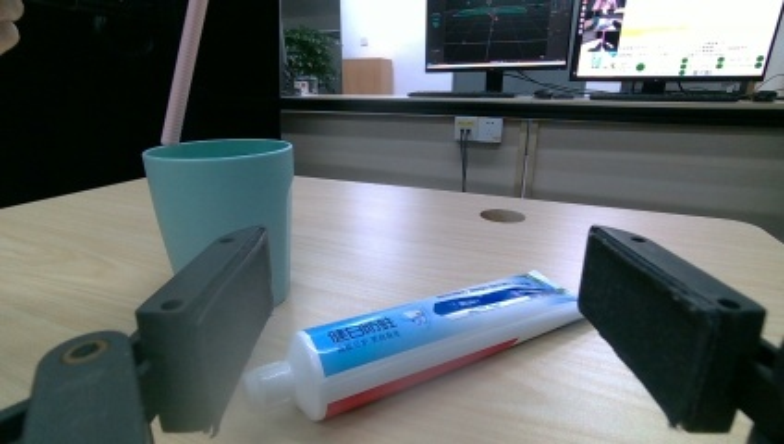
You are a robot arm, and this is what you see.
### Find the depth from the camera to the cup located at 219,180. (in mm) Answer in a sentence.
Seen from the camera, the cup located at 219,180 lies at a depth of 210 mm.

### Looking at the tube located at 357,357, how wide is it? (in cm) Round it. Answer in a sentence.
The estimated width of the tube located at 357,357 is 4 cm.

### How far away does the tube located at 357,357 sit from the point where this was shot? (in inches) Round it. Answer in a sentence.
The tube located at 357,357 lies at roughly 7 in from the camera.

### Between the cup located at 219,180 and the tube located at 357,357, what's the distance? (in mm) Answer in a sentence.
Measured point to point, the cup located at 219,180 and the tube located at 357,357 are 118 mm apart.

